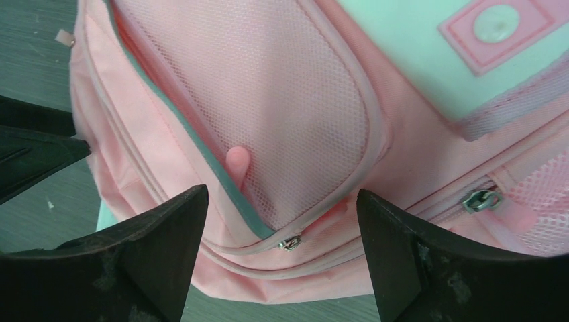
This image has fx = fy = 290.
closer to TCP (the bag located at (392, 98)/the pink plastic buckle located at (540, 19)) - the bag
